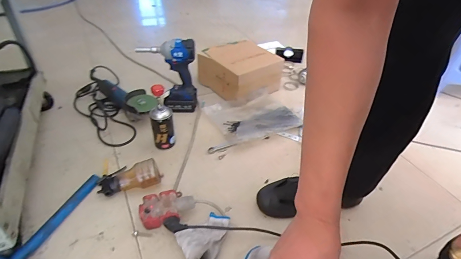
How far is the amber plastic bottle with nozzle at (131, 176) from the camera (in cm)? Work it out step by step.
Edge pixels: (97, 191), (159, 171)
Physical span parallel to the image plane ≈ 17.3 cm
Span in pixels = √((159 - 97)² + (191 - 171)²) = 65 px
Focal length ≈ 290 px
Distance = focal length × physical span / span in pixels = 290 × 17.3 / 65 = 77.2 cm
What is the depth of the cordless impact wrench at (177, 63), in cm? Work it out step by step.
Edge pixels: (174, 38), (174, 112)
Physical span parallel to the image plane ≈ 24.5 cm
Span in pixels = 112 - 38 = 74 px
Distance = focal length × physical span / span in pixels = 290 × 24.5 / 74 = 96.0 cm
